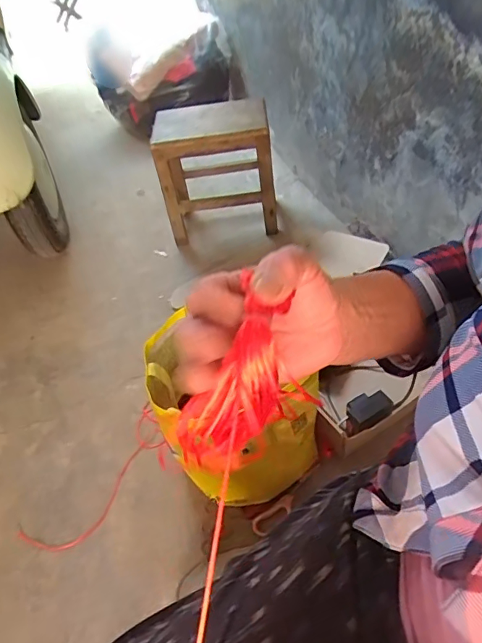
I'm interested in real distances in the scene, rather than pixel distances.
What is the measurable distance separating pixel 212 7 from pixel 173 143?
776 mm

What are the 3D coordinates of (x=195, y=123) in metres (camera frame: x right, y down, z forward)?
(-0.104, -0.455, 1.099)

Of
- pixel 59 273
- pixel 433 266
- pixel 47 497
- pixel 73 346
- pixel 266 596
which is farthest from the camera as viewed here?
pixel 59 273

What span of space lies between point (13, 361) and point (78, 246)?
0.384m

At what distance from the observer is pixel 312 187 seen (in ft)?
4.332

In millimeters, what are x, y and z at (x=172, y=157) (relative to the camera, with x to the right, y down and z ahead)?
(-158, -377, 1099)

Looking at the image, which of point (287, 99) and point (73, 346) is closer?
point (73, 346)

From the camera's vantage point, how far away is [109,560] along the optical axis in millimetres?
738

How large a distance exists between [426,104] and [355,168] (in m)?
0.294

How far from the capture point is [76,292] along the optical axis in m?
1.184

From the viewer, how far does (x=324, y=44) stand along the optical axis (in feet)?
3.414

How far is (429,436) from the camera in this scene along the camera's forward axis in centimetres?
30.4

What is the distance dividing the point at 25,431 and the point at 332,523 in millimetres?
748

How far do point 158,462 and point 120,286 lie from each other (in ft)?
1.611

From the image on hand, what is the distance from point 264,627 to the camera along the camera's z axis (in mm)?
322

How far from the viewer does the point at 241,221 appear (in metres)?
1.284

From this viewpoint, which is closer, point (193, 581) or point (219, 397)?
point (219, 397)

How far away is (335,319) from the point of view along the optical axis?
13.08 inches

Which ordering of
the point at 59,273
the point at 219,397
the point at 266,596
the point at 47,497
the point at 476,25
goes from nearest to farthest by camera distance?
the point at 219,397 → the point at 266,596 → the point at 476,25 → the point at 47,497 → the point at 59,273

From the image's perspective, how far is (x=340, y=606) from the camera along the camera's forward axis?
0.318 metres

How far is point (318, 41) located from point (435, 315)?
35.70 inches

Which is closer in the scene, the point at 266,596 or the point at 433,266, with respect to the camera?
the point at 266,596

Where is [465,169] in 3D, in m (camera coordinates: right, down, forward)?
(0.358, -0.241, 0.761)
